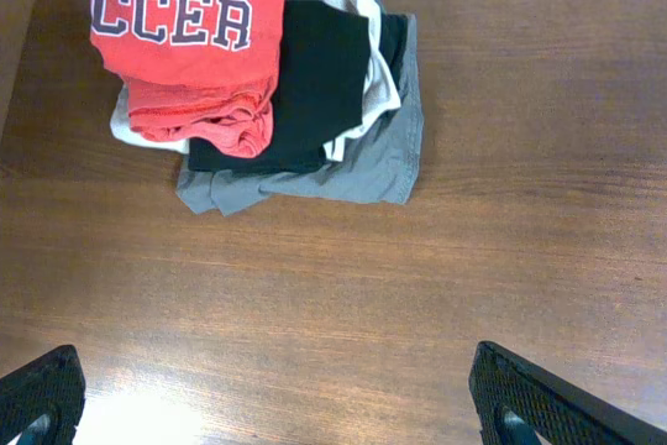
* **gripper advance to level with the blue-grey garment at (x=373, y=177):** 13.5 inches
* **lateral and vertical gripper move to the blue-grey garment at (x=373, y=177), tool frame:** Right 3.9 inches / down 2.9 inches
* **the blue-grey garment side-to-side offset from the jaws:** Right 3.9 inches
